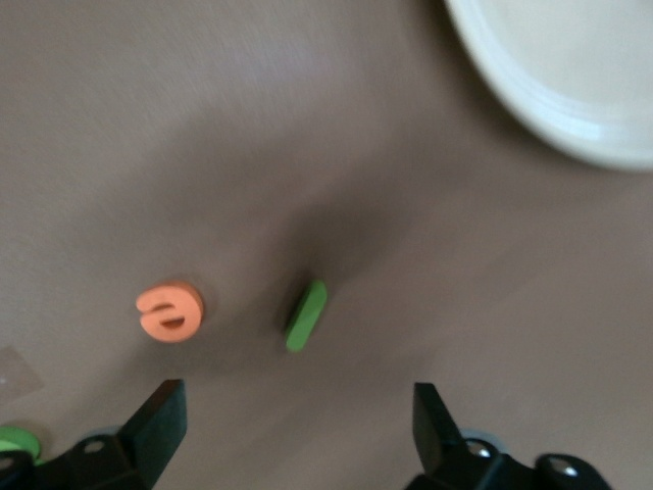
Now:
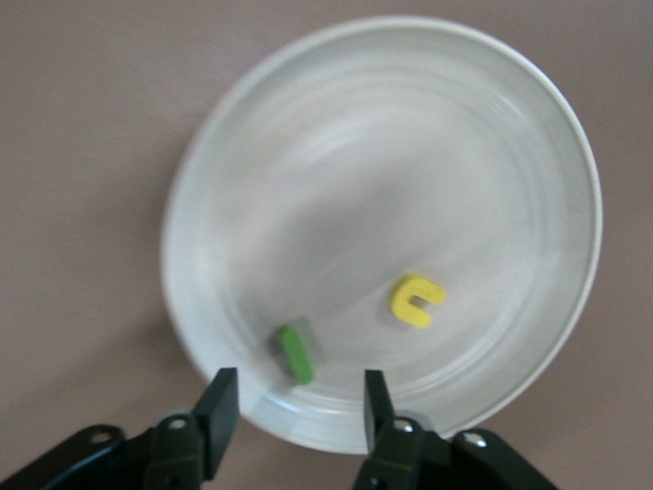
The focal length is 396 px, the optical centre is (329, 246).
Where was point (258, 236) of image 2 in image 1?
out of view
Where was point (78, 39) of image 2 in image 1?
out of view
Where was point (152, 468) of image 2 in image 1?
on the gripper
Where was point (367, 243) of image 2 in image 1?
out of view
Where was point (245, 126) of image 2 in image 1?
out of view
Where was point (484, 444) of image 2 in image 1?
on the gripper
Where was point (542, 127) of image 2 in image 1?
out of view
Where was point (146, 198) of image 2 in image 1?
out of view
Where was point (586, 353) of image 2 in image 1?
out of view
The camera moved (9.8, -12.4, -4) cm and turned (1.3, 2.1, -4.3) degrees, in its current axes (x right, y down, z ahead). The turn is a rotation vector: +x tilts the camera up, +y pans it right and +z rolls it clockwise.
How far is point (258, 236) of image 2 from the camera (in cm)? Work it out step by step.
Same point in image 1: out of view, so can't triangulate
Depth by eye ≈ 18.5 cm
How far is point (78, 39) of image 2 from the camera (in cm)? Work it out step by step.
Same point in image 1: out of view, so can't triangulate
Depth by eye ≈ 15.6 cm
